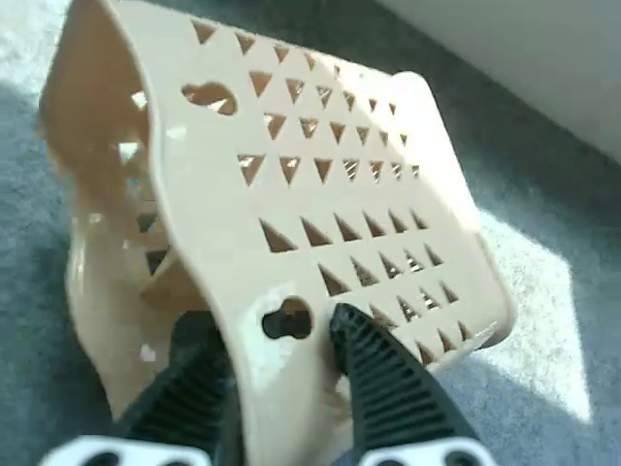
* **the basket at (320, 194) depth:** 6.3 inches
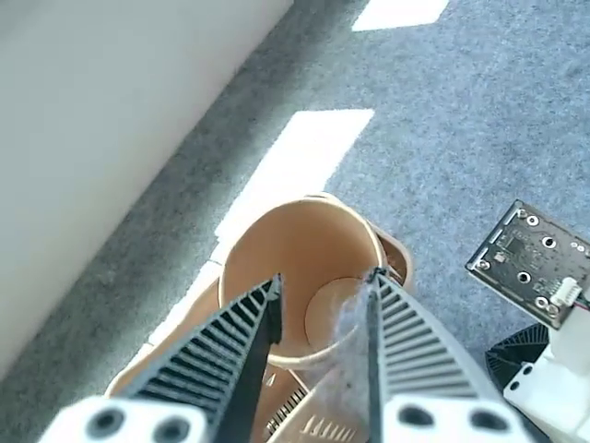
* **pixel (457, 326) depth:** 12.2 inches
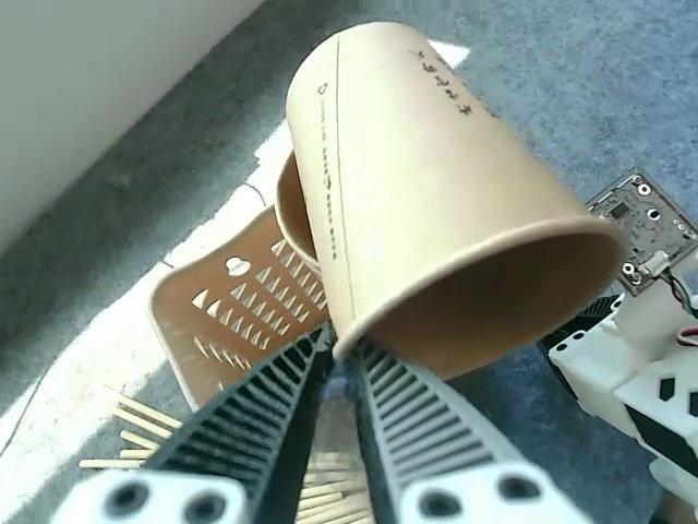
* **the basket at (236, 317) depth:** 10.7 inches
